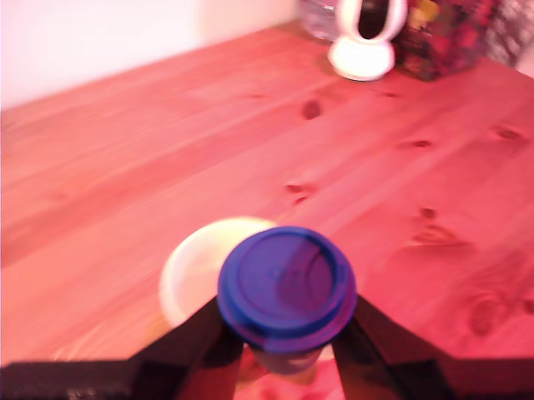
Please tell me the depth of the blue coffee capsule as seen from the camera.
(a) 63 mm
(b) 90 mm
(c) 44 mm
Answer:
b
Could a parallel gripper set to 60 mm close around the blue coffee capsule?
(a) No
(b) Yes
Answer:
b
